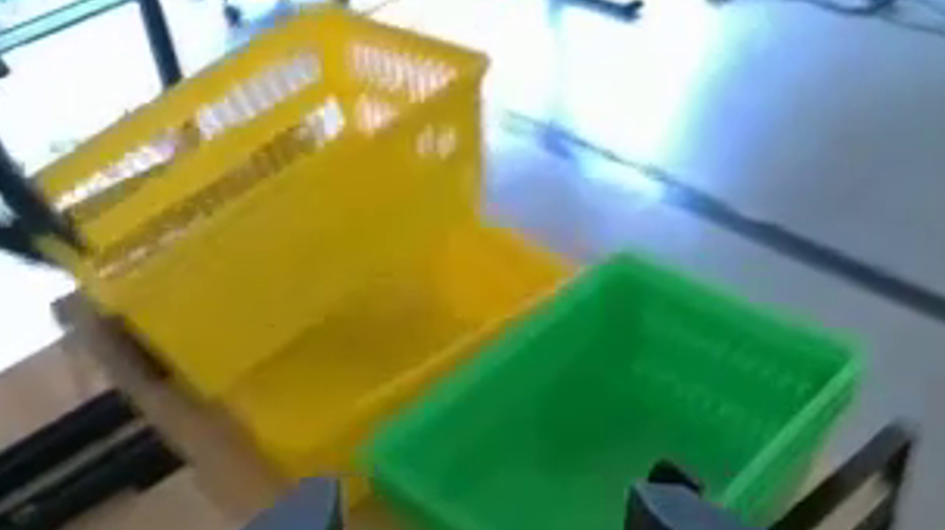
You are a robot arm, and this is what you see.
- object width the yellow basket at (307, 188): 12.9 centimeters
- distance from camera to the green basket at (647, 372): 43.1 centimeters
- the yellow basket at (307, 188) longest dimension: 20.0 centimeters
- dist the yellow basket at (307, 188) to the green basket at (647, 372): 16.8 centimeters
